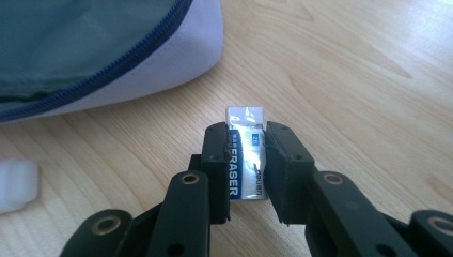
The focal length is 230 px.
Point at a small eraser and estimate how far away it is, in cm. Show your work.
Pixel: (19, 170)
Edges: (19, 160), (19, 209)
Size in pixels = 209 - 160 = 49 px
Actual size ≈ 2.4 cm
Depth = focal length × actual size / size in pixels = 230 × 2.4 / 49 = 11.3 cm
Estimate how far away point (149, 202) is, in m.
0.12
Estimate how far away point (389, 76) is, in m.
0.14
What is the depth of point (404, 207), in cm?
11.7
